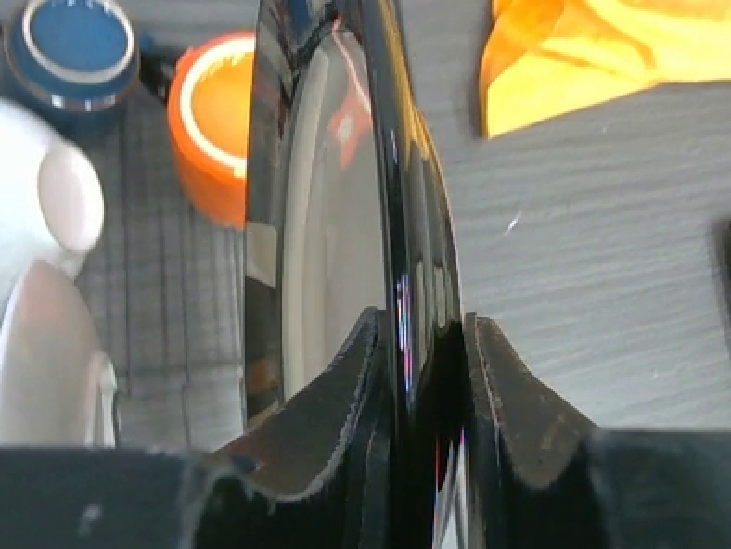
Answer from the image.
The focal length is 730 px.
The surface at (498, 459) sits 2.9 inches from the camera.
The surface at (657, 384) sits 19.4 inches from the camera.
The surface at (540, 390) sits 3.8 inches from the camera.
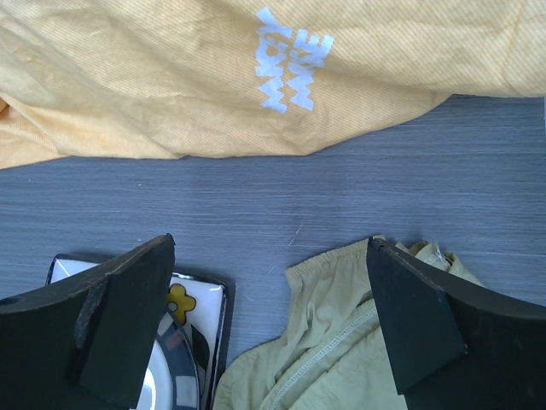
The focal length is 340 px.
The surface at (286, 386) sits 12.1 inches from the camera.
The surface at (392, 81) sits 9.5 inches from the camera.
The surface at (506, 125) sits 12.8 inches from the camera.
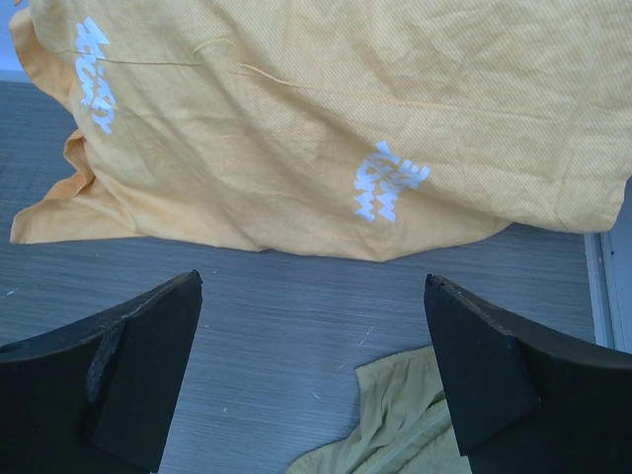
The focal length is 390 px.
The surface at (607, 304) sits 18.1 inches from the camera.
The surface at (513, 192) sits 13.1 inches from the camera.
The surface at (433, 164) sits 12.9 inches from the camera.
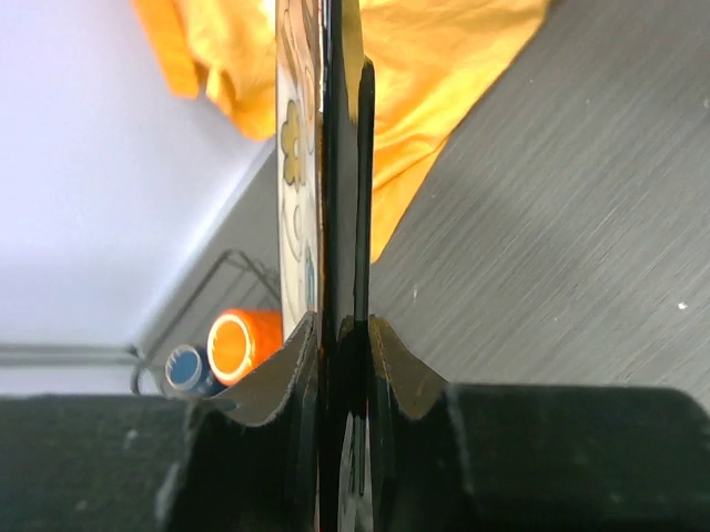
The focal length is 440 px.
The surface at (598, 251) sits 15.3 inches from the camera.
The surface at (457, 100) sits 18.7 inches from the camera.
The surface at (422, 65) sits 18.0 inches from the camera.
